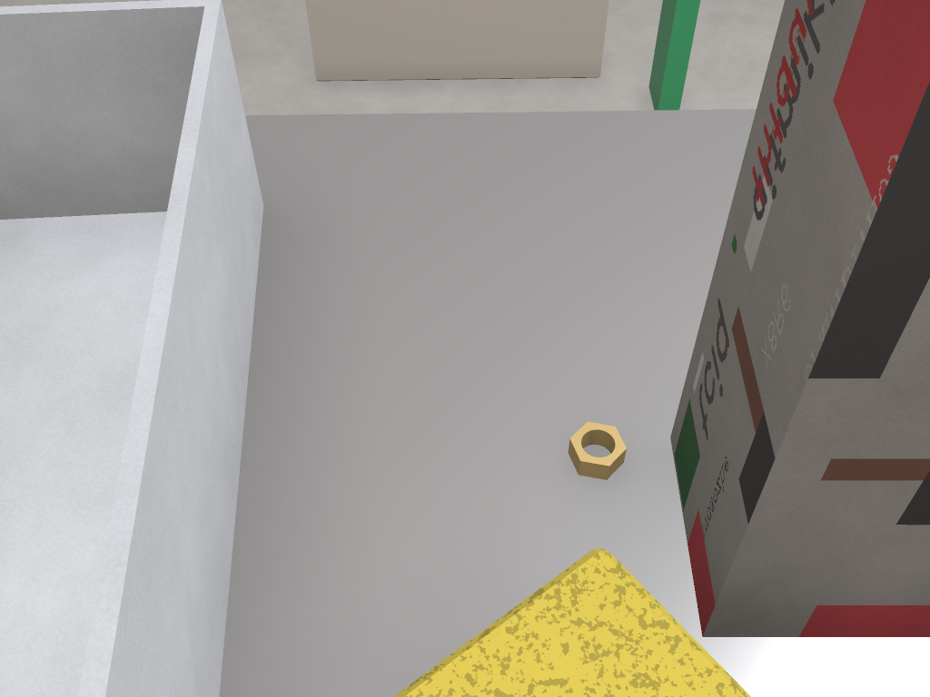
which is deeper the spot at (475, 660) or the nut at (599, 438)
nut at (599, 438)
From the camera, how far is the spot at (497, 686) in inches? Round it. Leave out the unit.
8
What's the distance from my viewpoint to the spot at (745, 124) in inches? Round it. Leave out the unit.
14
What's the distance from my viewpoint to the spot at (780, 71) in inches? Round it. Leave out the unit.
7
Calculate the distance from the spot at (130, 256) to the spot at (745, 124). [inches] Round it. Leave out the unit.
8
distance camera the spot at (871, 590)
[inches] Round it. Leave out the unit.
8
